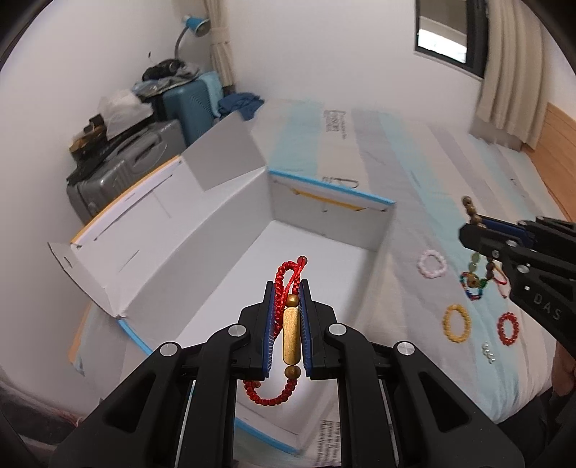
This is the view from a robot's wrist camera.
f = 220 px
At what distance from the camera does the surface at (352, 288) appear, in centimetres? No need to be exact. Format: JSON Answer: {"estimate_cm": 34}
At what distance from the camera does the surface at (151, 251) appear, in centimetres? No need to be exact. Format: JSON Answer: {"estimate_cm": 40}
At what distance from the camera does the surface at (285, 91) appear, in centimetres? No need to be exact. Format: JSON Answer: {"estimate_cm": 101}
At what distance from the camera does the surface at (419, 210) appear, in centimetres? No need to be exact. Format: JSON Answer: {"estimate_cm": 49}
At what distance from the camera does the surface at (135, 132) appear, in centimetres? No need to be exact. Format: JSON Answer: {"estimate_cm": 58}
